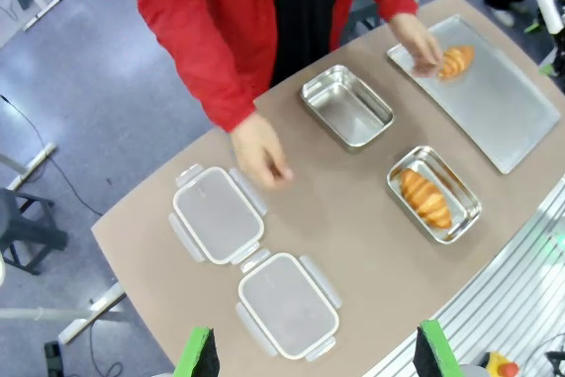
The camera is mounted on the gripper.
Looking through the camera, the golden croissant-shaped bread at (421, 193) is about 681mm away.
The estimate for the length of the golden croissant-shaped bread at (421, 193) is 147mm.
